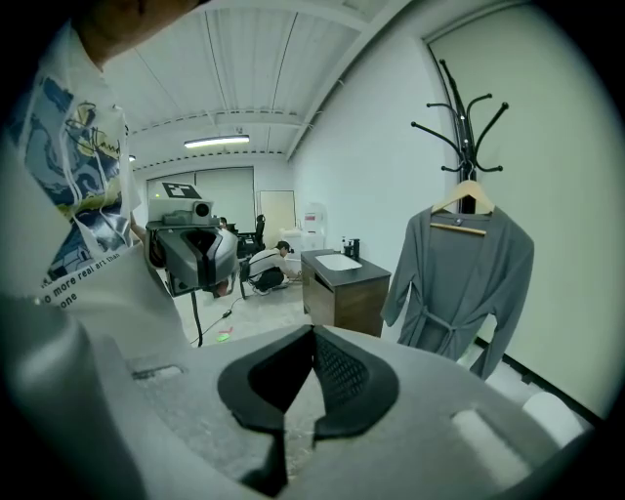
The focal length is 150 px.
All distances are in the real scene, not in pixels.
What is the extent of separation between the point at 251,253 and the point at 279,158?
2818 millimetres

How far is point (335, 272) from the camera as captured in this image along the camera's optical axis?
103.0 centimetres

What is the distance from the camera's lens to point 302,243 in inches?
88.38

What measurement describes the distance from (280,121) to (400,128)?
2.289 m

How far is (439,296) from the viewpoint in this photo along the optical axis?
0.423 meters

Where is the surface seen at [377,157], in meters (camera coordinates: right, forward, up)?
(0.506, 1.002, 0.730)

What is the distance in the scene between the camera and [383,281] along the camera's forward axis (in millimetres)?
976

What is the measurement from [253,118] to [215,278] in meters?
3.060

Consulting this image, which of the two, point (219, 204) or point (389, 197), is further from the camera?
point (219, 204)

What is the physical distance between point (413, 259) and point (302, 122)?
2828 mm

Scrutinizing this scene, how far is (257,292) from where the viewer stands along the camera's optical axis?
6.875 feet

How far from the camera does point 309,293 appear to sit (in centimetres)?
135.1

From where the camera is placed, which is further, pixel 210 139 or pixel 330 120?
pixel 210 139

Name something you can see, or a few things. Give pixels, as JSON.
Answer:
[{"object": "garment", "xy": [468, 284]}, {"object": "coat rack", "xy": [468, 128]}]

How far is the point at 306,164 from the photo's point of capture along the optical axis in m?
2.663

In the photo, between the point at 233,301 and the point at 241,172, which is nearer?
the point at 233,301

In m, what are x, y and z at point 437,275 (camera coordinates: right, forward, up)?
(0.446, 0.433, -0.093)

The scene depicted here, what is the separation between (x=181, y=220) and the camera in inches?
5.84
